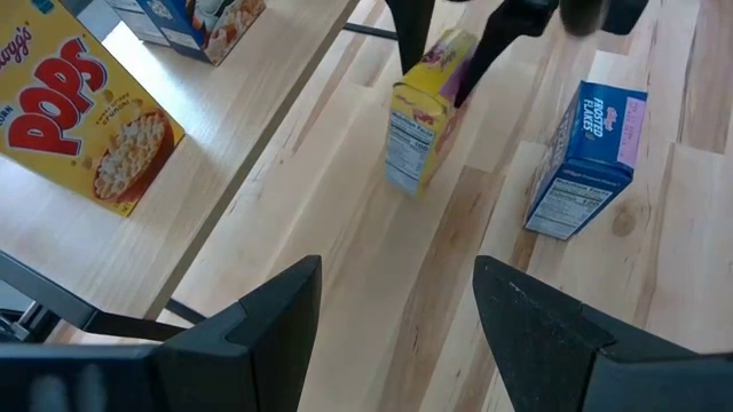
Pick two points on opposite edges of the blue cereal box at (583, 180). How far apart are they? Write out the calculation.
Real size ≈ 12.1 cm
Endpoints: (571, 234), (605, 86)
Apparent size = √((605 − 571)² + (234 − 86)²) = 152 px
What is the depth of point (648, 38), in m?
0.414
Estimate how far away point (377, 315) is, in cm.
33.4
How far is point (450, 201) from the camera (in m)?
0.369
